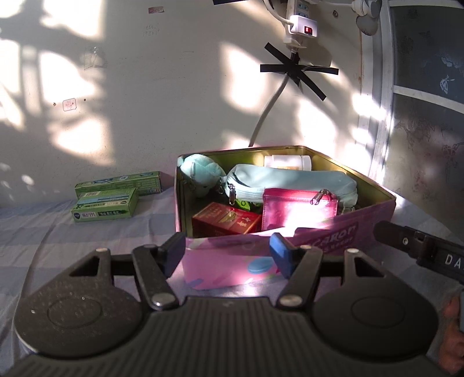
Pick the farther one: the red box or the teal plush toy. teal plush toy
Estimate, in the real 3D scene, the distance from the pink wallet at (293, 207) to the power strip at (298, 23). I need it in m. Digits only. 0.366
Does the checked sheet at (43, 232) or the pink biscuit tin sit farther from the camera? checked sheet
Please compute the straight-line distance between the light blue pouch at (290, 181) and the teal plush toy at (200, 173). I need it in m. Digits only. 0.147
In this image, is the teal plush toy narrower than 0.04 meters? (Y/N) N
